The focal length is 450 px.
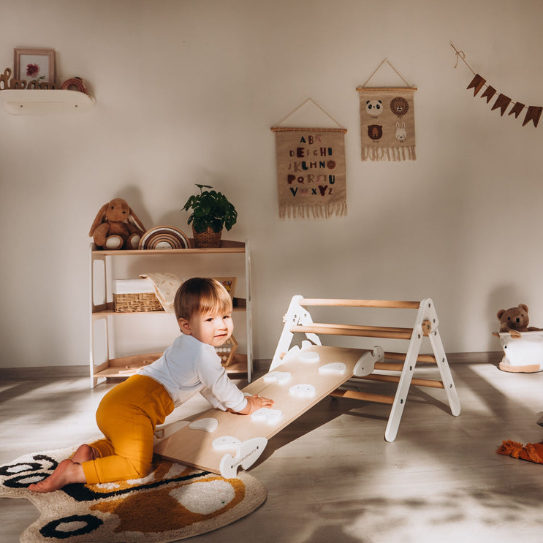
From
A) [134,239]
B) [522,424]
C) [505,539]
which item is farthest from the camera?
[134,239]

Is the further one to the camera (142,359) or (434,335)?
(142,359)

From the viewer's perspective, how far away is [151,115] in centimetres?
290

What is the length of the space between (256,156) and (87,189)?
1094 millimetres

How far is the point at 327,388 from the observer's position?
1.73m

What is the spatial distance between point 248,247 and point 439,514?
1.77 metres

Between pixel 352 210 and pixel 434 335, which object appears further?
pixel 352 210

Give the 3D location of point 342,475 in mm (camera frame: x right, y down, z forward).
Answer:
(228, 656, 1459)

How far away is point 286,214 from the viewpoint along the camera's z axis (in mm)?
2945

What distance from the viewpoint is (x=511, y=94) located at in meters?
3.01

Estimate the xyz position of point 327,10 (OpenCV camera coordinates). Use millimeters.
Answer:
(366, -1695, 2941)

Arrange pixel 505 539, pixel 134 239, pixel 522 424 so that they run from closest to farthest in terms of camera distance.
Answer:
pixel 505 539
pixel 522 424
pixel 134 239

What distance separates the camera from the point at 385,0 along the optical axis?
296cm

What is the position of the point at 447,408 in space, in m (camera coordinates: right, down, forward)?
(0.81, 0.63, 2.08)

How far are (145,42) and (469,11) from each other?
6.99 ft

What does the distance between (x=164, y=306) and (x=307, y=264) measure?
3.17 feet

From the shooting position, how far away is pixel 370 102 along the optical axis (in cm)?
296

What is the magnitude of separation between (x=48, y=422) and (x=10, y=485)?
2.12 ft

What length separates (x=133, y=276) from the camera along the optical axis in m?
2.90

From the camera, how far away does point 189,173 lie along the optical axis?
2.92 m

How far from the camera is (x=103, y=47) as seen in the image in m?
2.87

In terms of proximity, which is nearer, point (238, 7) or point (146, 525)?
point (146, 525)

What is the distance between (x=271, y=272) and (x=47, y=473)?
5.77 ft
